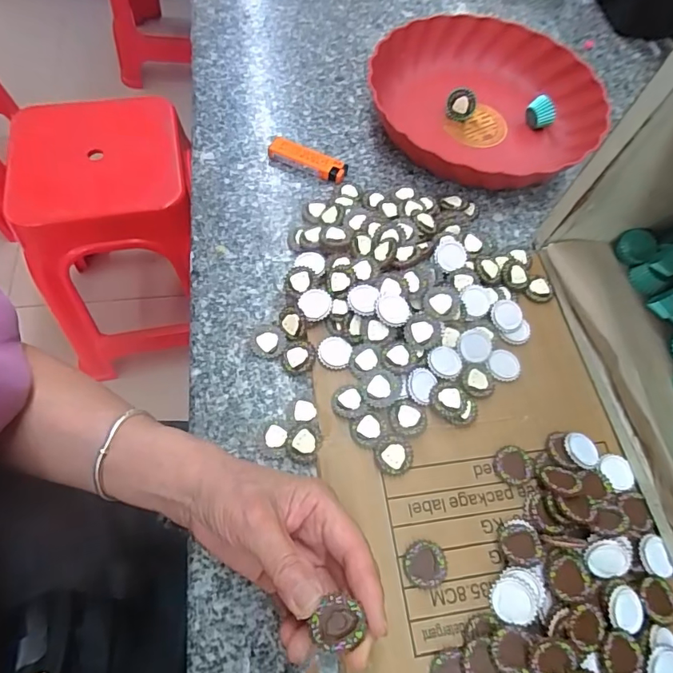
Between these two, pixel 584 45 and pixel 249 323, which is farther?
pixel 584 45

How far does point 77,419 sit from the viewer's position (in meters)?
0.307

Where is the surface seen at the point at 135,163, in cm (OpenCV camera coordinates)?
(-33.9, -29.2, 80.5)

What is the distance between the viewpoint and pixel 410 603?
30.7cm

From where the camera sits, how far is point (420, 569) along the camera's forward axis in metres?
0.313

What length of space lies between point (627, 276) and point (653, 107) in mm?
171

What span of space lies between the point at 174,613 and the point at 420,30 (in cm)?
62.5

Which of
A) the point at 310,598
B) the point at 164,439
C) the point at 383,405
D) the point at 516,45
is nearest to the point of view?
the point at 310,598

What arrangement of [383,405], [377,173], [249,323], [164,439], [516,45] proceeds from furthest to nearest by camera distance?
1. [516,45]
2. [377,173]
3. [249,323]
4. [383,405]
5. [164,439]

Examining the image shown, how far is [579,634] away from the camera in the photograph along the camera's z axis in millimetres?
287

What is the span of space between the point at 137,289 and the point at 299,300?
0.983 metres

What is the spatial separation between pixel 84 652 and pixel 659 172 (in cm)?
53.5

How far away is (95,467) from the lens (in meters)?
0.303

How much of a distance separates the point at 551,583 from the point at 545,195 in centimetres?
36.6

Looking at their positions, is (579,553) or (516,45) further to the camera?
(516,45)

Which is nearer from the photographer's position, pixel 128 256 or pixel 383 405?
pixel 383 405

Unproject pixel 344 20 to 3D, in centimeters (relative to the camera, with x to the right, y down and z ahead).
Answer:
(1.1, -40.1, 60.5)

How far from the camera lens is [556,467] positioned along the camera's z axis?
0.347 metres

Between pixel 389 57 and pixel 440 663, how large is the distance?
54.2 centimetres

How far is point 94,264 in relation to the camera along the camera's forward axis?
1261 mm

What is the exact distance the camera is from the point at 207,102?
1.707 ft

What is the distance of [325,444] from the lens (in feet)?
1.146

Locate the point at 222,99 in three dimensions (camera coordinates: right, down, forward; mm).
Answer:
(-125, -260, 523)
